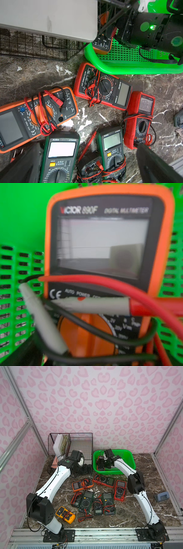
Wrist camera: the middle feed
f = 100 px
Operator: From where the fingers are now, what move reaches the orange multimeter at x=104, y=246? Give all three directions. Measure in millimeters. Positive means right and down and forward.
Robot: [+8, -74, -1]
